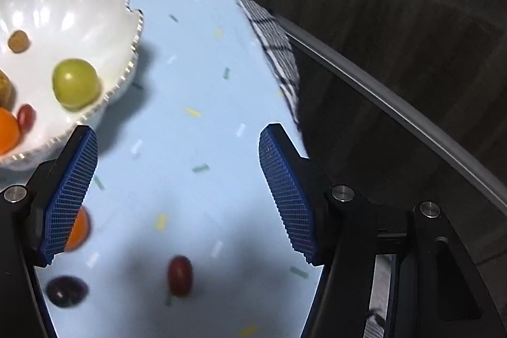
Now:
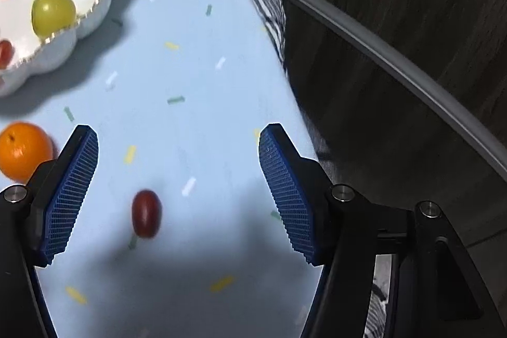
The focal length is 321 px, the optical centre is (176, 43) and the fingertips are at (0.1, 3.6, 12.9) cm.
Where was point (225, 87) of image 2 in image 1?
[245, 153]
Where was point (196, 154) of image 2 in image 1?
[222, 218]
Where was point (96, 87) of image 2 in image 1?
[123, 155]
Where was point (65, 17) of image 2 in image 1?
[88, 87]
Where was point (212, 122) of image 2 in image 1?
[235, 189]
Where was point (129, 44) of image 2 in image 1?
[152, 111]
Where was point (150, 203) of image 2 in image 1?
[184, 267]
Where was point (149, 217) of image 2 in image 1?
[183, 280]
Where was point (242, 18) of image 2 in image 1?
[258, 80]
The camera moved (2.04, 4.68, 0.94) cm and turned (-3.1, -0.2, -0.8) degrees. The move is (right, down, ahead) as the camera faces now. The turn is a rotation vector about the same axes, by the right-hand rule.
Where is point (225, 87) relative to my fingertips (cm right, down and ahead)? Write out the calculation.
Match in image 1: (245, 153)
Lens distortion: too large to triangulate
Depth ≈ 25.6 cm
Right of the camera = (x - centre x) * depth / focal length = (225 - 176) * 25.6 / 321 = 3.9 cm
Down from the camera = (y - centre y) * depth / focal length = (87 - 43) * 25.6 / 321 = 3.5 cm
From the fingertips = (right, down, depth) - fingertips = (3.9, 3.5, 25.6) - (0.1, 3.6, 12.9) = (3.8, -0.1, 12.7) cm
Between the fingers? no
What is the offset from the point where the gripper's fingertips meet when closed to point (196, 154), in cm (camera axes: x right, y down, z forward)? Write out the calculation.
Match in image 1: (222, 218)
Lens distortion: too large to triangulate
Depth ≈ 21.9 cm
Right of the camera ≈ 1.4 cm
Down from the camera ≈ 7.9 cm
From the fingertips = (right, down, depth) - fingertips = (1.4, 7.9, 21.9) - (0.1, 3.6, 12.9) = (1.3, 4.3, 9.0) cm
Between the fingers? no
